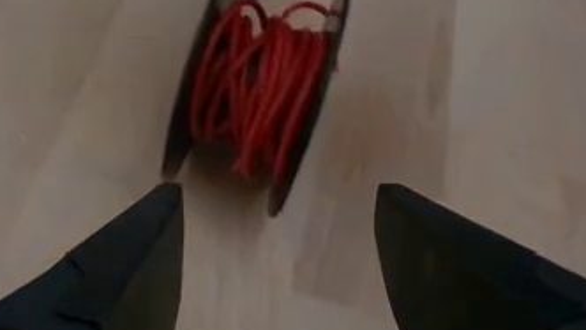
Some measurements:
Prompt: Check the distance from my fingertips to the small dark spool seen at x=177, y=136. Give it in inches. Leave out the unit.
Response: 3

